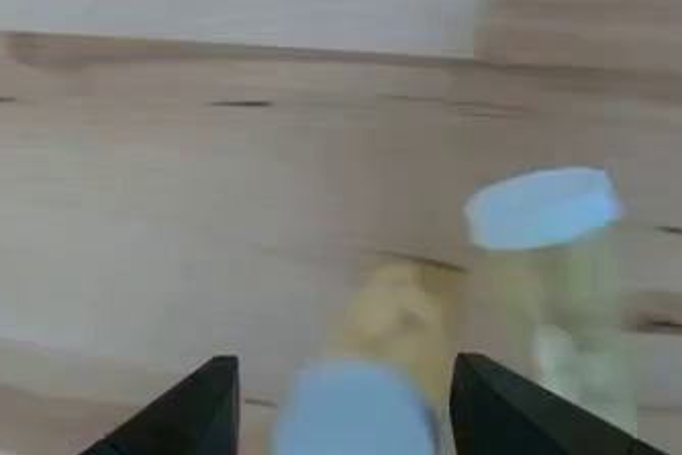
When the gripper slides sideways to push the pale yellow-green medicine bottle located at (544, 217), which side of the gripper leads, right or left, from the camera's view? Right.
If a tracker's offset is estimated x minus true x (rightward positive), and it put the estimate on the yellowish bottle located at (352, 439) when the truth was the pale yellow-green medicine bottle located at (544, 217), is the offset positive or negative? Negative.
